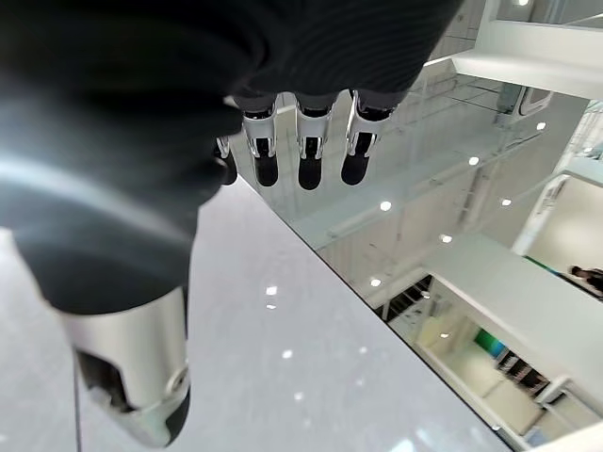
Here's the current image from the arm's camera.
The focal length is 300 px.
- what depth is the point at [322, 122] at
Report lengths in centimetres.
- Approximately 16.2 centimetres.
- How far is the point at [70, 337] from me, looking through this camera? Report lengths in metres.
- Approximately 0.068 metres.
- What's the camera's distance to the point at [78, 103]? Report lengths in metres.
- Approximately 0.045 metres.
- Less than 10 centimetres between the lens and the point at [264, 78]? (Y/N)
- Y.
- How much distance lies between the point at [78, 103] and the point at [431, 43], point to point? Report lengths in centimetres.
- Approximately 8.0 centimetres.
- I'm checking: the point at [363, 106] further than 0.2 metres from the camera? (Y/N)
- N.
